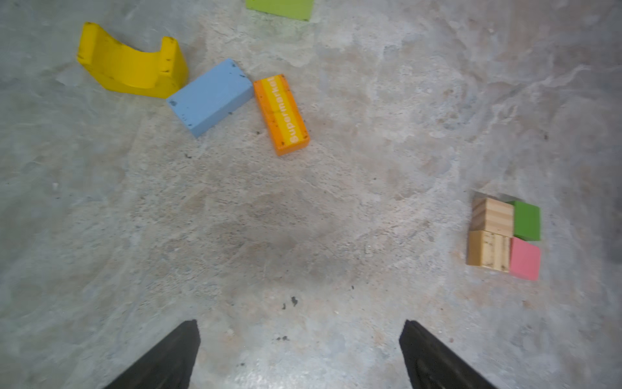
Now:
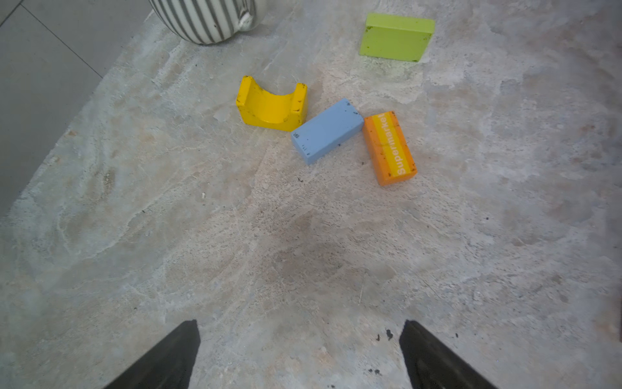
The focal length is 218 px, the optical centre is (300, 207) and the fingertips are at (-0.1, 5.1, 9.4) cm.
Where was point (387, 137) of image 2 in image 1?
[278, 103]
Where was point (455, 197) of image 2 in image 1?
[348, 161]
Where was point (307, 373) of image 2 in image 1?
[214, 359]
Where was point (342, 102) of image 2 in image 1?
[226, 63]
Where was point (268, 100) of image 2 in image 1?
[132, 58]
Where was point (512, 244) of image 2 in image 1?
[395, 199]
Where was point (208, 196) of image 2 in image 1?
[64, 186]
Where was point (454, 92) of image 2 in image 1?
[344, 56]
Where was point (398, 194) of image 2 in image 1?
[296, 163]
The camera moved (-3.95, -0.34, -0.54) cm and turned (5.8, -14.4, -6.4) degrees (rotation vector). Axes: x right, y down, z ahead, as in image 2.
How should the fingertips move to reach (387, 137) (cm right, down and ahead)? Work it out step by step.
Match in image 1: (278, 103)
Lens distortion: small
Corrected for the turn = (278, 103) rotated by (-5.8, 14.4, 6.4) degrees = (343, 129)
Parallax in x = 343 - 387 = -44 px
Pixels from centre = 343 - 300 = 43 px
Depth = (focal length * move right - pixels from centre * move ahead) / parallax = (218 * (-3.95) - 43 * (-0.54)) / (-44) = (-861.1 - (-23.22)) / (-44) = -837.88 / (-44) = 19.0 cm
Right of the camera: about 7.6 cm
Down from the camera: about -5.7 cm
From the fingertips = (right, down, depth) - fingertips = (7.6, -5.7, 19.0) - (-0.1, 5.1, 9.4) = (7.7, -10.8, 9.6) cm
Is that point where the fingertips would close? no
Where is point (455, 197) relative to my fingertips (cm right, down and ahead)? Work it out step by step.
Match in image 1: (348, 161)
Lens distortion: small
Corrected for the turn = (348, 161) rotated by (-5.8, 14.4, 6.4) degrees = (413, 190)
Parallax in x = 413 - 455 = -42 px
Pixels from centre = 413 - 300 = 113 px
Depth = (focal length * move right - pixels from centre * move ahead) / parallax = (218 * (-3.95) - 113 * (-0.54)) / (-42) = (-861.1 - (-61.02)) / (-42) = -800.08 / (-42) = 19.0 cm
Right of the camera = (x - centre x) * depth / focal length = (455 - 300) * 19.0 / 218 = 13.5 cm
Down from the camera = (y - centre y) * depth / focal length = (197 - 207) * 19.0 / 218 = -0.9 cm
From the fingertips = (right, down, depth) - fingertips = (13.5, -0.9, 19.0) - (-0.1, 5.1, 9.4) = (13.6, -6.0, 9.6) cm
Is that point where the fingertips would close? no
